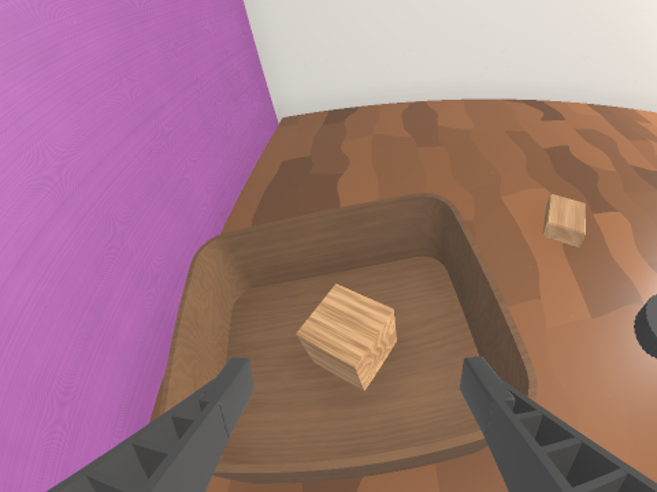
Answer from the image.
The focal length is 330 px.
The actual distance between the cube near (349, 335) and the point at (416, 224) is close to 12 cm.
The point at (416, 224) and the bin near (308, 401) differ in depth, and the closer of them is the bin near (308, 401).
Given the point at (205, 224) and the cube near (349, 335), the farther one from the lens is the point at (205, 224).
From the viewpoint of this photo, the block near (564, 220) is 27 cm away.
